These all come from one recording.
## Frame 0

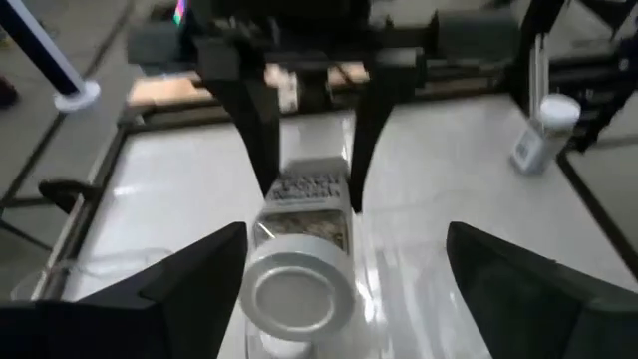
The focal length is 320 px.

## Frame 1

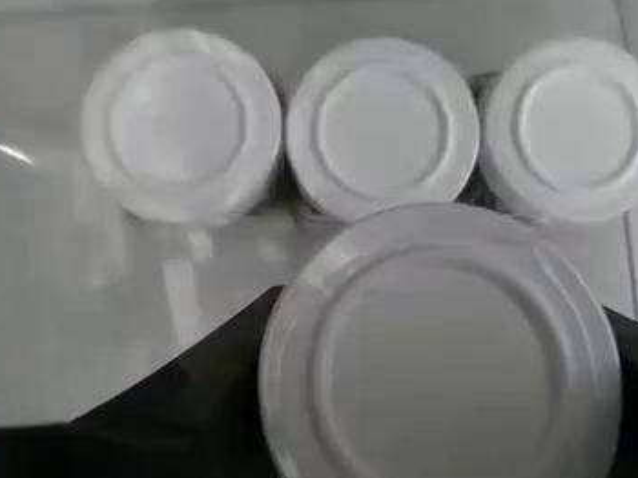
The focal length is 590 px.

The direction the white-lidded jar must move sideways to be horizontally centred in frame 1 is right.
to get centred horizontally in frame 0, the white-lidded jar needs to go left.
